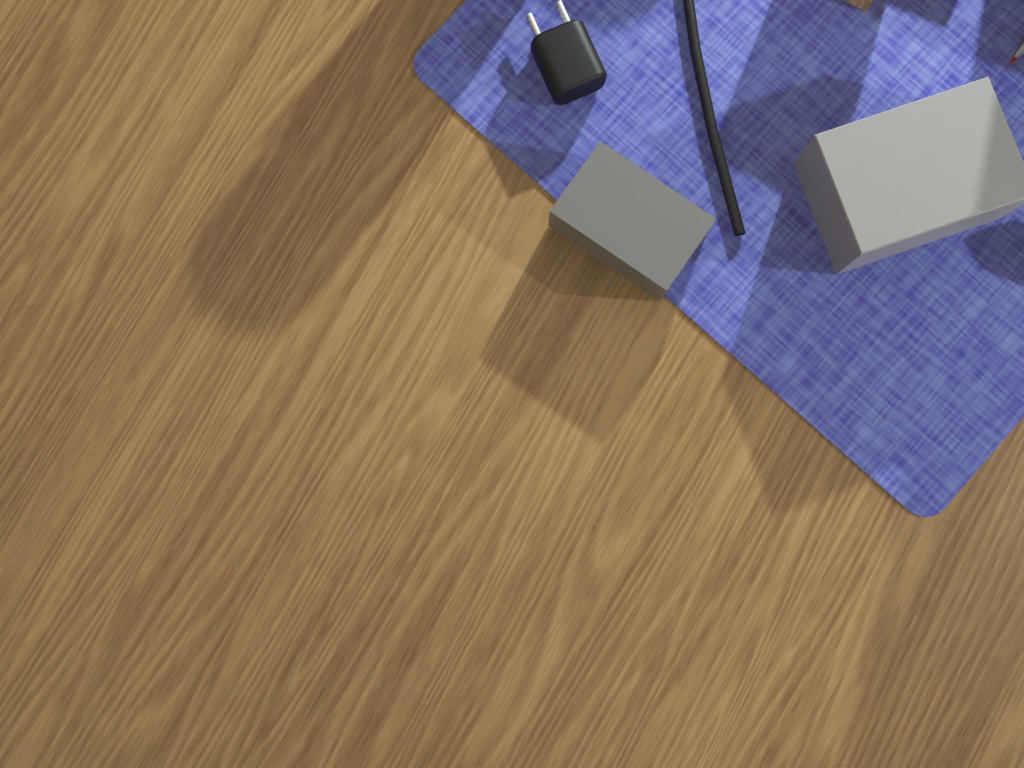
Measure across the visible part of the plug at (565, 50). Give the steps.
Real size ≈ 3.4 cm
Opposite edges: (536, 64), (590, 39)
Size in the image = √((590 − 536)² + (64 − 39)²) = 60 px
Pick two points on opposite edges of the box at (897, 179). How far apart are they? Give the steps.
Real size ≈ 11.3 cm
Opposite edges: (811, 209), (1014, 140)
Size in the image = √((1014 − 811)² + (209 − 140)²) = 214 px
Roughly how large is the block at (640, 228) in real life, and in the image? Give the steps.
Real size ≈ 7.8 cm
Opposite edges: (571, 181), (687, 259)
Size in the image = √((687 − 571)² + (259 − 181)²) = 140 px
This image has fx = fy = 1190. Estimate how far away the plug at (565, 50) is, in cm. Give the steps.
Depth = focal length × real size / size in the image = 1190 × 3.4 / 60 = 67.4 cm
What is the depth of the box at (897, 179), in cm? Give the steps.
Depth = focal length × real size / size in the image = 1190 × 11.3 / 214 = 62.8 cm
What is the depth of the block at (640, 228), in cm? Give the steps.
Depth = focal length × real size / size in the image = 1190 × 7.8 / 140 = 66.3 cm
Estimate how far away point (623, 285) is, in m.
0.690
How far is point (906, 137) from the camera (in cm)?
64.9
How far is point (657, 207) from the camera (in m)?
0.664
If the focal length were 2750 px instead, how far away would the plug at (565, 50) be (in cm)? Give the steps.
Depth = focal length × real size / size in the image = 2750 × 3.4 / 60 = 155.8 cm
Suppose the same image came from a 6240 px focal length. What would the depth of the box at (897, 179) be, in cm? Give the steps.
Depth = focal length × real size / size in the image = 6240 × 11.3 / 214 = 329.5 cm
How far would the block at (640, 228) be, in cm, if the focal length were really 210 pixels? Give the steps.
Depth = focal length × real size / size in the image = 210 × 7.8 / 140 = 11.7 cm
